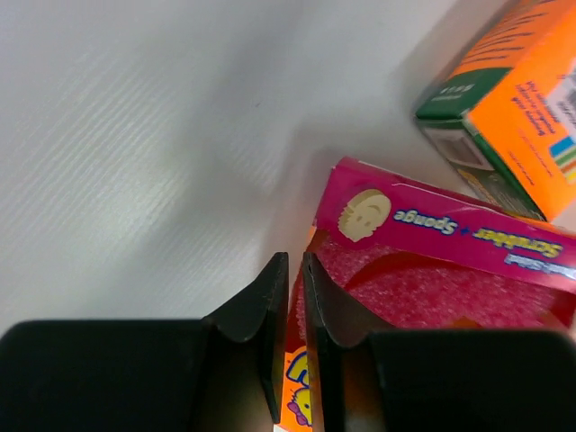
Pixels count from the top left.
nearest pick (the spot at pixel <329, 203>, the spot at pixel <511, 209>): The spot at pixel <329, 203>
the spot at pixel <348, 229> / the spot at pixel <180, 50> distance: 10.6 cm
point-to-point distance the spot at pixel <534, 268>–the spot at pixel <349, 146>: 9.9 cm
the spot at pixel <349, 146> camera distance: 17.7 cm
the spot at pixel <457, 412> ↔ the spot at pixel <329, 203> distance: 11.5 cm
the spot at pixel <180, 50> depth (from camera): 15.3 cm
